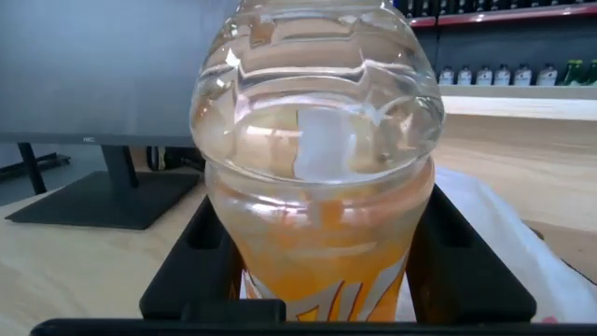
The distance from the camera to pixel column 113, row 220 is 44.7 cm.
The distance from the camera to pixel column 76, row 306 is 30.5 cm.
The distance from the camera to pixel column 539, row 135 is 38.8 cm.
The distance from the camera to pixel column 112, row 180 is 53.5 cm.
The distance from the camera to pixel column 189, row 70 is 43.5 cm.
